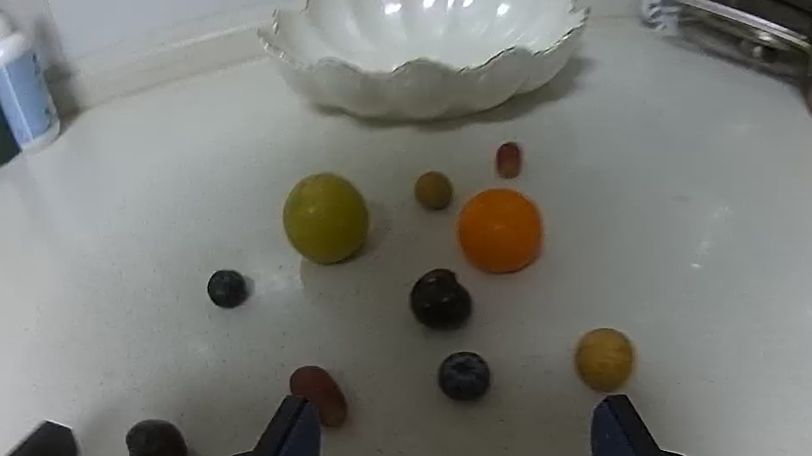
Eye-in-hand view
> Along the camera's left-right direction, which way would the yellow-green round fruit @ x=325, y=218 have to move to get closer to the blueberry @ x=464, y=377: right or left?
A. left
B. right
B.
> Which way would a fan aimed from the blueberry at the yellow-green round fruit @ x=325, y=218 push the air, right or left as seen by the camera?
A. left
B. right
A.
> Ranked by vertical place in the image, with rank 1 nearest the top edge, which of the blueberry or the yellow-green round fruit @ x=325, y=218 has the lower-numbered rank?
A. the blueberry
B. the yellow-green round fruit
B.
